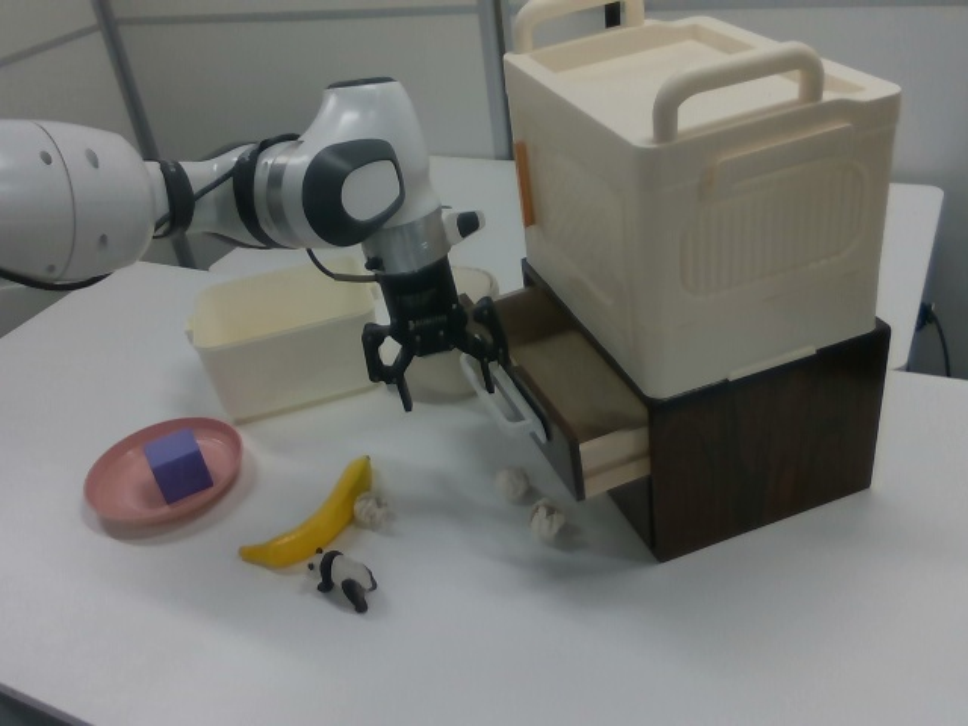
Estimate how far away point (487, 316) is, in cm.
94.6
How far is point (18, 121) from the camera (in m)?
0.597
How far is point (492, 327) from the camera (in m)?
0.952
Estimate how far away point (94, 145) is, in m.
0.608
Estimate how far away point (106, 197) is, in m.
0.603
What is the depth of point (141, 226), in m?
0.631
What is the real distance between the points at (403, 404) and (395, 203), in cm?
25.2
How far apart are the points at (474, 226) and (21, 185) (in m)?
0.466
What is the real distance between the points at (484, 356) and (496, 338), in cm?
2.5
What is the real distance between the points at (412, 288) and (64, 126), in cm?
36.8
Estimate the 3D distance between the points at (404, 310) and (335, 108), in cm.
20.9
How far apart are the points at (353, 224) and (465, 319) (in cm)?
19.8
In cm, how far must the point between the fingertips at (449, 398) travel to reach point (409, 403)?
4.5
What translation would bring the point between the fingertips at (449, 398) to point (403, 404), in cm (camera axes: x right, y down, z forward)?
-5.1, 0.6, -0.6
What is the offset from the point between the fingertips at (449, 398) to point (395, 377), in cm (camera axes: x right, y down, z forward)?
-5.7, -2.4, -2.8
